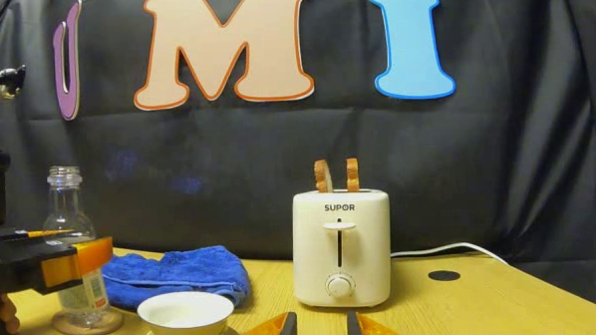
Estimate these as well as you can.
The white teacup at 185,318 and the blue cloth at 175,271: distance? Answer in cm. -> 18.2 centimeters
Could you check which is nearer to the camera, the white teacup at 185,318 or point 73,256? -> point 73,256
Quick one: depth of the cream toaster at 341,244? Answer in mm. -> 372 millimeters
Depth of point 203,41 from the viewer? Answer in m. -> 0.609 meters
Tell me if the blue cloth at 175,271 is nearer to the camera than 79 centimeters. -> yes
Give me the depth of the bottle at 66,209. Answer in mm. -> 278 millimeters
